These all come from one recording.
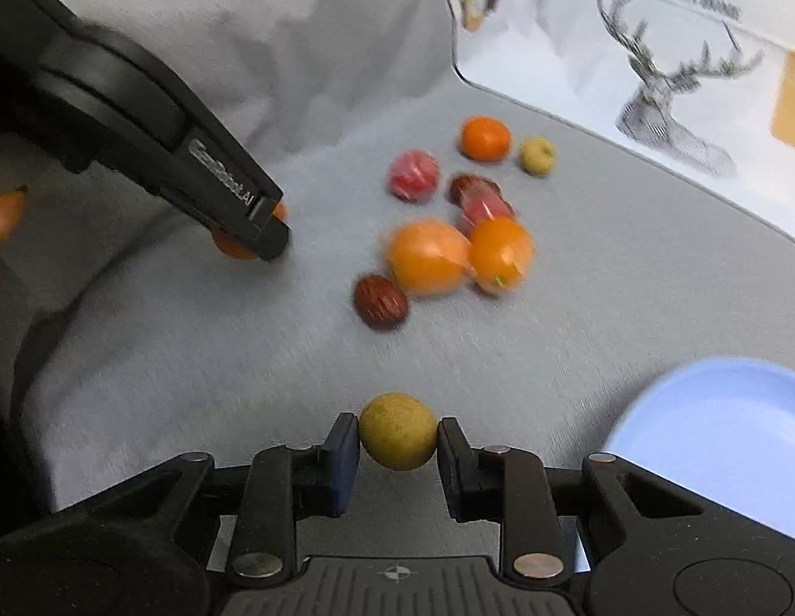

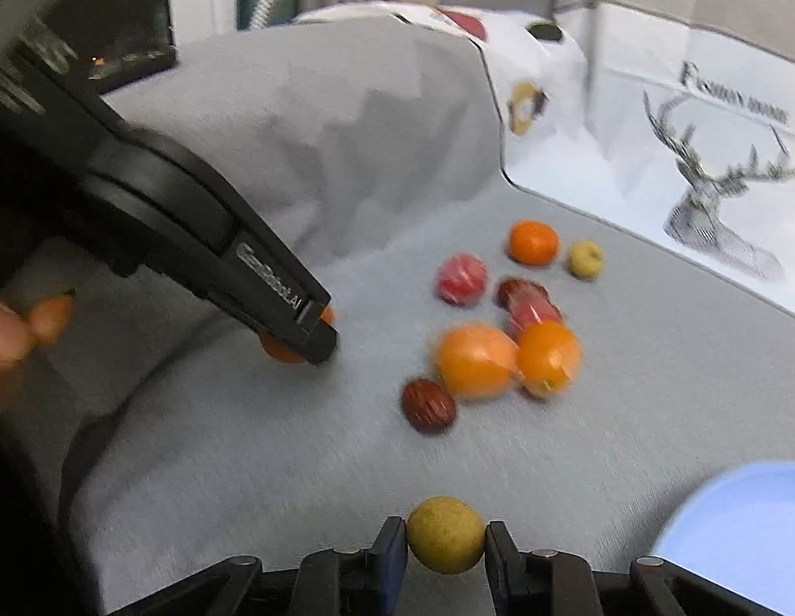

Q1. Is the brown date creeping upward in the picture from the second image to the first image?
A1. yes

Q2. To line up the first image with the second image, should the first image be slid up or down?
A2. down

